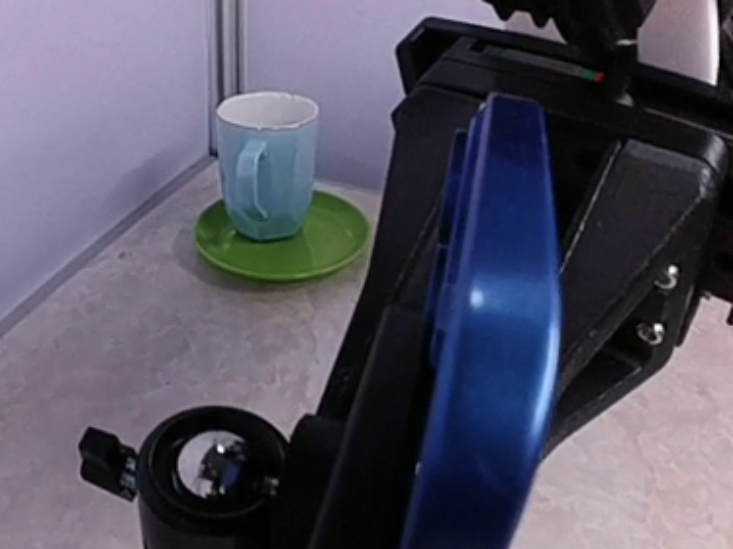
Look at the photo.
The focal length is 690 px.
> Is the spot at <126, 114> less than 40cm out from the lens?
nope
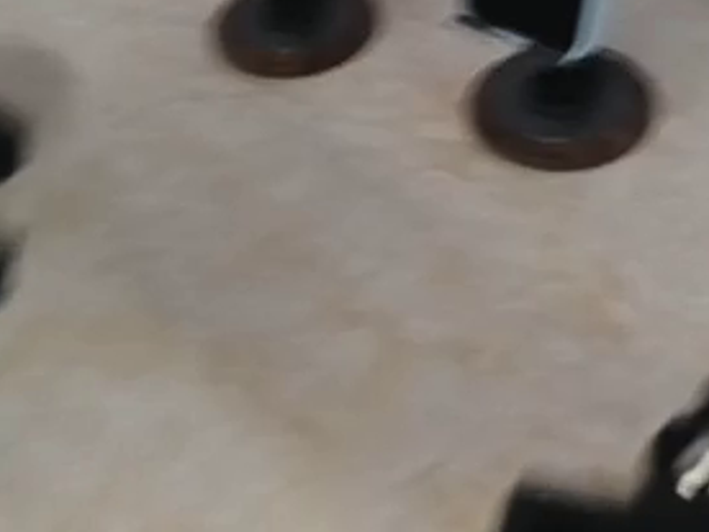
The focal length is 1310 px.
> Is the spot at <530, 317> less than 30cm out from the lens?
nope
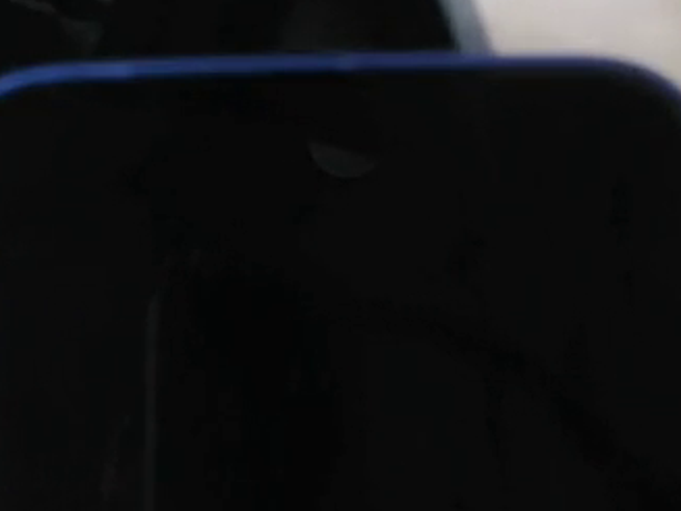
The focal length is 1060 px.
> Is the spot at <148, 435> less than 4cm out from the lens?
nope
